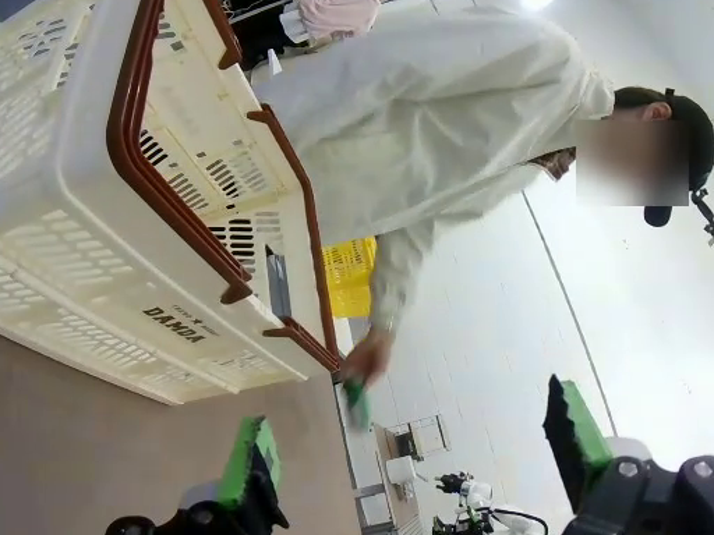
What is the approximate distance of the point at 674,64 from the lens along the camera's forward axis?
16.106 ft

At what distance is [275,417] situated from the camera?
855 millimetres

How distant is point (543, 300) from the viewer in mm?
4615

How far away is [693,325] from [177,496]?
5000 millimetres

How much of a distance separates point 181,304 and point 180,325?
1.93 inches

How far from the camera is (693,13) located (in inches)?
168.17

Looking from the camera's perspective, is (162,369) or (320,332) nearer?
(162,369)

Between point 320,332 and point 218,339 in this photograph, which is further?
point 320,332

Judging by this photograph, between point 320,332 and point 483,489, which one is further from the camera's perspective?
point 483,489

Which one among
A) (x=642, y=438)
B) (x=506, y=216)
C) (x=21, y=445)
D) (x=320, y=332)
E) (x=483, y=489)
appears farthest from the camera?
(x=506, y=216)

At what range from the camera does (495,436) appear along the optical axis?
14.124 ft

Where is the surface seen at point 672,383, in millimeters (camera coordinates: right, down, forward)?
(2942, 1096, 3995)

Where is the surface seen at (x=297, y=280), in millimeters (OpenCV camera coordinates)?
(-68, 15, 572)

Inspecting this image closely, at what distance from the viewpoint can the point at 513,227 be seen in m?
4.963

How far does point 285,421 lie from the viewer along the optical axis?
35.38 inches

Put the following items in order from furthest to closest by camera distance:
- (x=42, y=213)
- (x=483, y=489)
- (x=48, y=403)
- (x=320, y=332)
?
(x=483, y=489) → (x=320, y=332) → (x=48, y=403) → (x=42, y=213)

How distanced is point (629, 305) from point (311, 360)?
185.13 inches

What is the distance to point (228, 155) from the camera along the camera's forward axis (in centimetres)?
55.4

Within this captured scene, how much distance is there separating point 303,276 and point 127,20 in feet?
1.197

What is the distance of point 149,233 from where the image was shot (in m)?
0.250

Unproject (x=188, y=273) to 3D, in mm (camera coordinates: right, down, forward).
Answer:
(-101, 4, 291)

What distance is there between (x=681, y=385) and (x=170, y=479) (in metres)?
4.820

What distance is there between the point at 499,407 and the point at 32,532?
4519 millimetres
